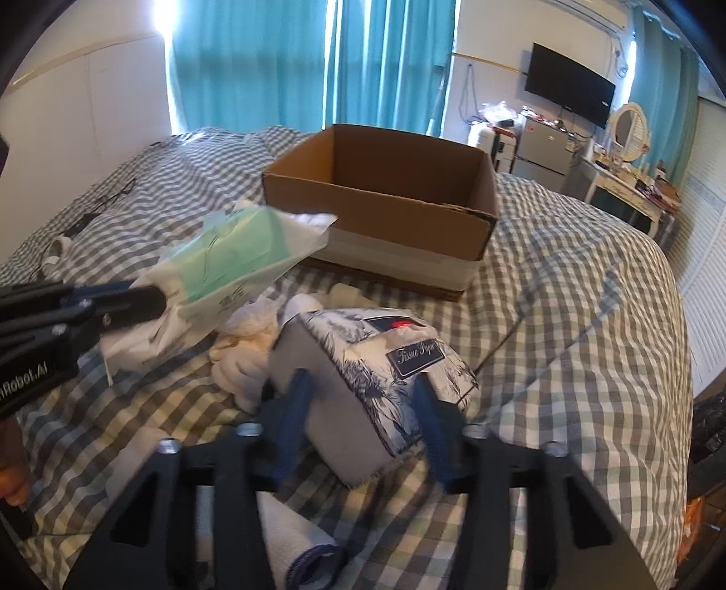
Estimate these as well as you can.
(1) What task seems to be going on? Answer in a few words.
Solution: Picking up items, perhaps to box them
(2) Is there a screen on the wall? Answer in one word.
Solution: Yes
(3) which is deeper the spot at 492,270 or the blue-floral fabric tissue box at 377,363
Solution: the spot at 492,270
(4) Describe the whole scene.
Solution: Black grippers are working over a surface covered with a checkered cloth, where an open cardboard box, a floral-patterned tissue pack and some pale cloth items lie. One gripper on the left holds a white and green plastic package. Behind are teal curtains, a wall-mounted screen, a small fridge and a white dressing table with a mirror.
